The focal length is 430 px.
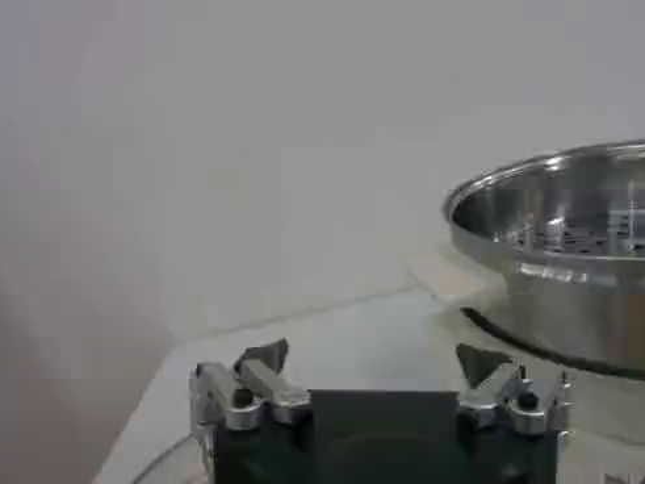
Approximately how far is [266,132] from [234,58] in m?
0.11

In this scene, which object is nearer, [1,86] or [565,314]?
[565,314]

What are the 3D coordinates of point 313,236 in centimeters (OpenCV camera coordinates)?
(-1.3, -0.9, 69.5)

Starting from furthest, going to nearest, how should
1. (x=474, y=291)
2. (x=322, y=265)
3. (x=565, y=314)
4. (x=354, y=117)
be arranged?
1. (x=322, y=265)
2. (x=354, y=117)
3. (x=474, y=291)
4. (x=565, y=314)

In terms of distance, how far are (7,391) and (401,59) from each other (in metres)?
0.87

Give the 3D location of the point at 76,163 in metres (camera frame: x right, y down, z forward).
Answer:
(-0.363, -0.116, 0.666)

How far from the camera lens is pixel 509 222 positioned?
431 millimetres

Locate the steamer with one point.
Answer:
(631, 249)

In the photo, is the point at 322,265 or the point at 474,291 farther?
the point at 322,265

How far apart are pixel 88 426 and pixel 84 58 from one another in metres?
0.64

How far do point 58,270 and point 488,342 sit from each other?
69.1 centimetres

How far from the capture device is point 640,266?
201 millimetres

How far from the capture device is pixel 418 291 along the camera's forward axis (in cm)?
70.1

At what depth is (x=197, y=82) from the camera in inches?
24.45

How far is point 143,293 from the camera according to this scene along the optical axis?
736 mm

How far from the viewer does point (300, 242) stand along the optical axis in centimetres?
70.0

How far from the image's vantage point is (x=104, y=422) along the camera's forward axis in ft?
2.71

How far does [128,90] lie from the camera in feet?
2.06
